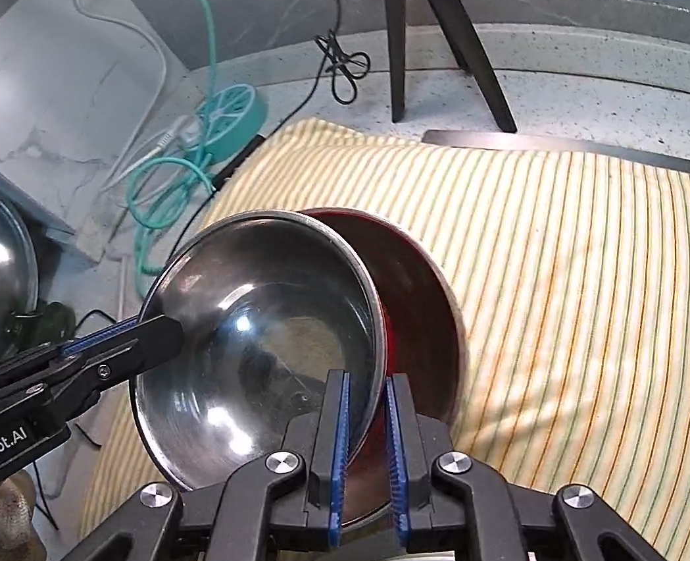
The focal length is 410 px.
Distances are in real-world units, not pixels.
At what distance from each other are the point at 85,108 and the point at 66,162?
0.242 feet

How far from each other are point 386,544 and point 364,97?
391 mm

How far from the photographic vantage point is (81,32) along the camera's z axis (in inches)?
14.37

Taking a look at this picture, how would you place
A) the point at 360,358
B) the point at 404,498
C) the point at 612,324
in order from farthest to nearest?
the point at 612,324 → the point at 360,358 → the point at 404,498

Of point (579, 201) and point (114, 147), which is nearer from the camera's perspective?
point (579, 201)

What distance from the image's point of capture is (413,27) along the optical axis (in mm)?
347

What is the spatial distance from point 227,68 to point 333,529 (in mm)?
559

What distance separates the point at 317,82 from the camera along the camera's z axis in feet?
1.44

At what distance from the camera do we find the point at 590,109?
0.28 metres

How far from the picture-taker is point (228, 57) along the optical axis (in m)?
0.48

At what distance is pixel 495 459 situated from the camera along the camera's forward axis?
17.3 cm

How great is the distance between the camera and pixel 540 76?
1.038 feet

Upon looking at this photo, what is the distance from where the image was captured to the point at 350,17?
364 millimetres

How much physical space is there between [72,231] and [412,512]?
54.0cm

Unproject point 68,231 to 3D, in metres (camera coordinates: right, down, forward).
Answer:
(-0.375, -0.066, 0.452)

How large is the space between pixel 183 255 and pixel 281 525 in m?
0.13

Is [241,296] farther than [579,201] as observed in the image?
No

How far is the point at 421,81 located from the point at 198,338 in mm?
336

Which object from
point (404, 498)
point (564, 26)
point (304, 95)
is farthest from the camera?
point (304, 95)

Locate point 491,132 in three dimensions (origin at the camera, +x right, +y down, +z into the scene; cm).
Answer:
(12.2, -12.5, 30.8)

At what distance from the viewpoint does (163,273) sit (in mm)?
163

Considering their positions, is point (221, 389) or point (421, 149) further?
point (421, 149)

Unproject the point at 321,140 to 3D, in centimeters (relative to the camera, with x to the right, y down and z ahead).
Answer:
(-2.2, -12.5, 34.9)
